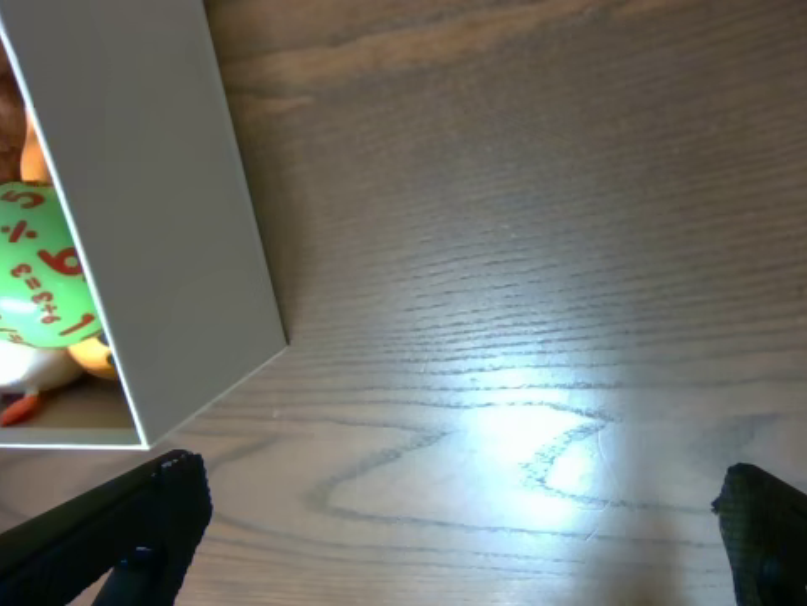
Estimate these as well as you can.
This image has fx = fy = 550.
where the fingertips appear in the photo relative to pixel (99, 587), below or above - Above
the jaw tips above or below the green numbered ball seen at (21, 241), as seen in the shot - Below
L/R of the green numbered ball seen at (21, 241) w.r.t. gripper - Left
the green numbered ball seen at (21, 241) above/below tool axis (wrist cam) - Up 0.8 centimeters
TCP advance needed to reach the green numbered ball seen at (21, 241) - 11.7 centimeters
